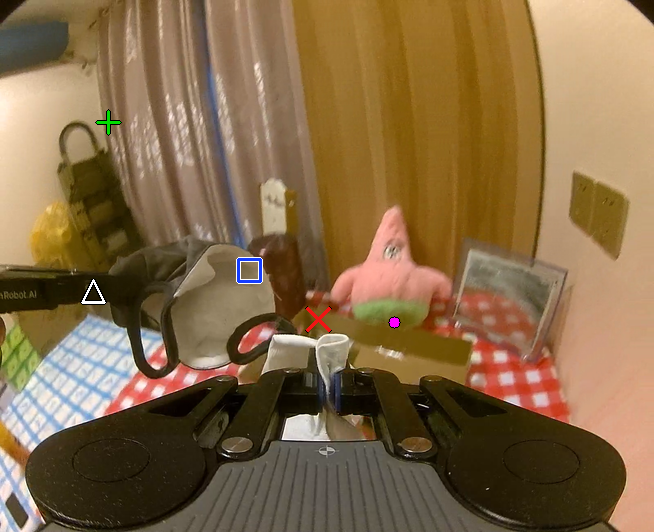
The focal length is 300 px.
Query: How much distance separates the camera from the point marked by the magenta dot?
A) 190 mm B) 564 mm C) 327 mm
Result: B
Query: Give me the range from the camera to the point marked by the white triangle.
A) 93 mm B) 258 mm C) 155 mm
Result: C
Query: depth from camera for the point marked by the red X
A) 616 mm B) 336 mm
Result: A
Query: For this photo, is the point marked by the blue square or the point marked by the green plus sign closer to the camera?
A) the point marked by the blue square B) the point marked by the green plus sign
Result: A
